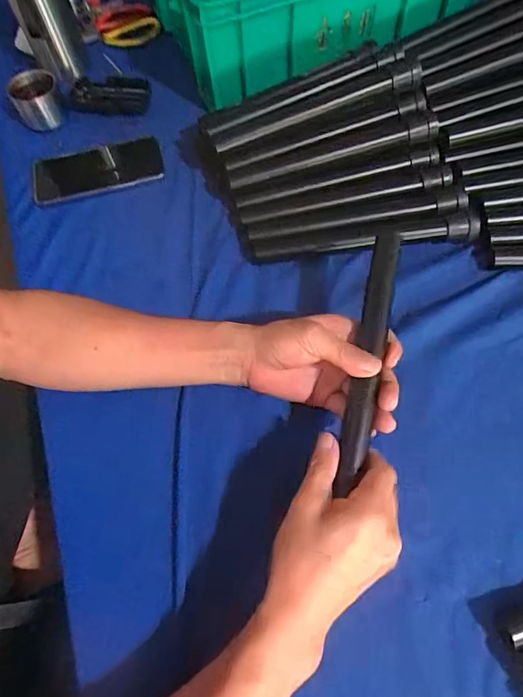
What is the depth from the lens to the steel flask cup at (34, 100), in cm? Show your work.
Opposite edges: (27, 70), (41, 132)
Actual size parallel to the image plane ≈ 8.4 cm
Apparent size = √((41 − 27)² + (132 − 70)²) = 64 px
Focal length ≈ 460 px
Depth = focal length × actual size / apparent size = 460 × 8.4 / 64 = 60.4 cm
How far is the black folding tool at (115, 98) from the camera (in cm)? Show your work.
Opposite edges: (69, 93), (150, 97)
Actual size parallel to the image plane ≈ 11.4 cm
Apparent size = √((150 − 69)² + (97 − 93)²) = 81 px
Depth = focal length × actual size / apparent size = 460 × 11.4 / 81 = 64.7 cm
